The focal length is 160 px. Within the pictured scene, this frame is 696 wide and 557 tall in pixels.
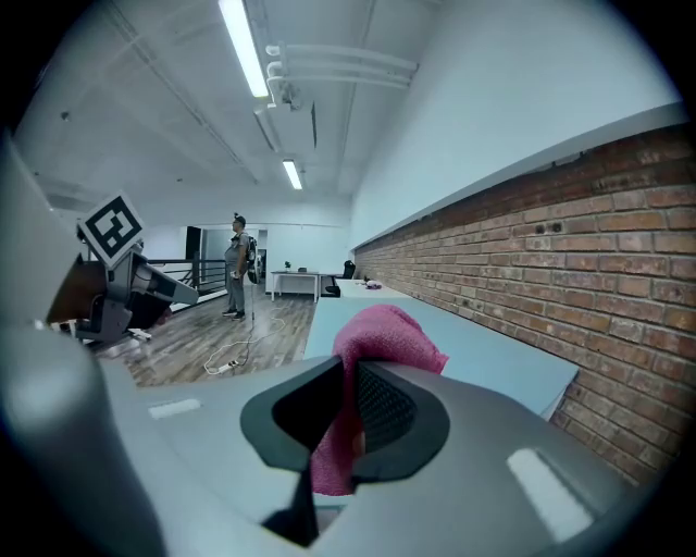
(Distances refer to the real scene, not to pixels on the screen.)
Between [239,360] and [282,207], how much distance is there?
3801 millimetres

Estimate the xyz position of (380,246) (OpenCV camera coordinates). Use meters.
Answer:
(0.395, -0.448, 2.275)

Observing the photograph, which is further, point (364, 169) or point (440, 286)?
point (364, 169)

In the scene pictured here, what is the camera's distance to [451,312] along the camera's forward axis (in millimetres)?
878

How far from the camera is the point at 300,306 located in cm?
351.5

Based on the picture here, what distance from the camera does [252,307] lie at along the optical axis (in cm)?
294.8

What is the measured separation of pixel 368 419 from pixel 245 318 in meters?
3.06

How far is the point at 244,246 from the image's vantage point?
225.1cm

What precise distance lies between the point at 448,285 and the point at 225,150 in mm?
3994

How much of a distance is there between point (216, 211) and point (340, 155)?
3.49 meters

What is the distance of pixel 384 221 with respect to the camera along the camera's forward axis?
1710 mm

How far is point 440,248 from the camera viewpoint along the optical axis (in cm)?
99.6

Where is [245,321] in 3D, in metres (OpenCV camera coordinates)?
(-1.727, 0.701, 2.357)

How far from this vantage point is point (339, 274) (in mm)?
4069

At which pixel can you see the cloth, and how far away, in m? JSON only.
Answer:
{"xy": [383, 335], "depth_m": 0.100}

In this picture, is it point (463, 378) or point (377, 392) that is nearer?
point (377, 392)

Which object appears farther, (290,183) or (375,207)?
(290,183)

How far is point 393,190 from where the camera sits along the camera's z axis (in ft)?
4.82
